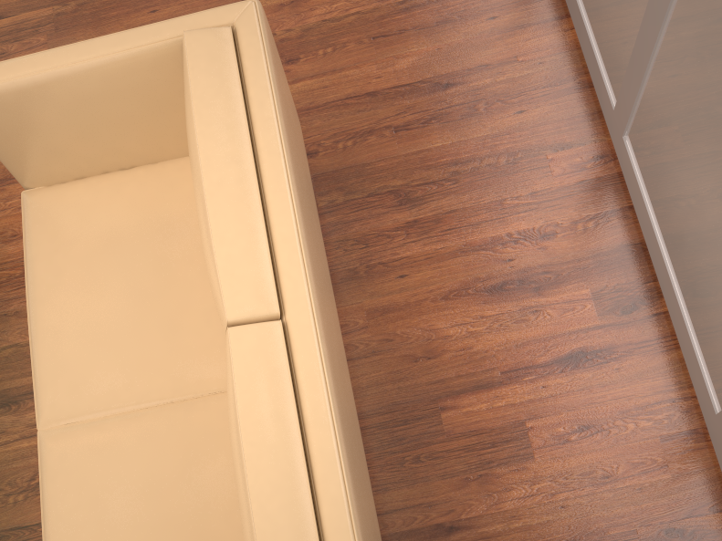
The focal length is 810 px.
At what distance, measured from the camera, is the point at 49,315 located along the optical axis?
2.27 metres

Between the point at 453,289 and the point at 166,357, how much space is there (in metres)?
0.95

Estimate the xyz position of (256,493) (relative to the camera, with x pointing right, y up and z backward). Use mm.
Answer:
(-211, -450, -1589)

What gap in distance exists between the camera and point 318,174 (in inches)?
112

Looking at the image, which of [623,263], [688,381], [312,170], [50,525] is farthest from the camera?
[312,170]

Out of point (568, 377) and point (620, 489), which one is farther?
point (568, 377)

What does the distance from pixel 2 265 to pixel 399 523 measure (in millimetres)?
1664

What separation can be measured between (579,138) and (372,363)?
103 cm

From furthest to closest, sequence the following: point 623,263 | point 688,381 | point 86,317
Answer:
1. point 623,263
2. point 688,381
3. point 86,317

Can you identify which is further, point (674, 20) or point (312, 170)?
point (312, 170)

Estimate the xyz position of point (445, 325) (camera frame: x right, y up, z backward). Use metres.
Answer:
(0.27, -0.17, -2.57)

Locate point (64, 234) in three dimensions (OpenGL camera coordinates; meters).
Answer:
(-0.87, 0.10, -2.37)

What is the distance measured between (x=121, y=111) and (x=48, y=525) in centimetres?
114

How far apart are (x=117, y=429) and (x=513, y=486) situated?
1.15 meters

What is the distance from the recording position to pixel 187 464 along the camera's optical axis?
81.1 inches

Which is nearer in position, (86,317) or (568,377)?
(86,317)

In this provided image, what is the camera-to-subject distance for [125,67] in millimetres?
2160

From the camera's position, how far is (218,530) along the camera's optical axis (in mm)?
1981

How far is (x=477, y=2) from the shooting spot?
3060 millimetres

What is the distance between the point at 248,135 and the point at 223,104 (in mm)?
104

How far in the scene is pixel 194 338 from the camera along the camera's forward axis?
221cm

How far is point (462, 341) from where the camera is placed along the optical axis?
2546mm

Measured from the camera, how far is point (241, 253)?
1.82m
